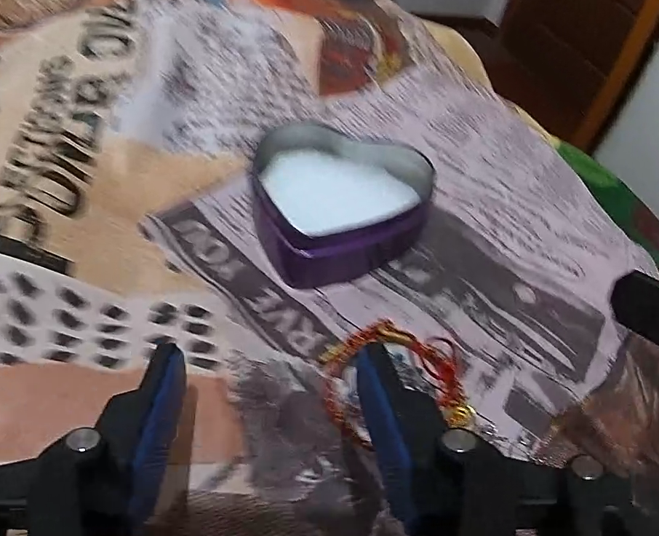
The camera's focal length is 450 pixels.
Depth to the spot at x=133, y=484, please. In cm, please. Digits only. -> 6.6
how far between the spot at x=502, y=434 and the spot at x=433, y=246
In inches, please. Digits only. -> 4.3
